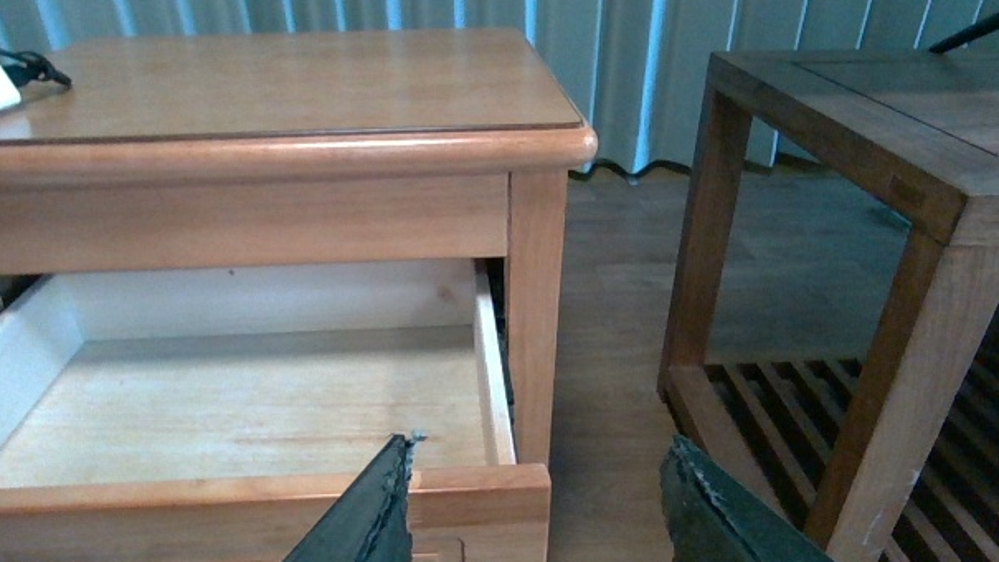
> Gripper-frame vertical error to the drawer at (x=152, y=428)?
down: 24.6cm
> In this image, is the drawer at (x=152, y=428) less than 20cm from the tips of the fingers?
no
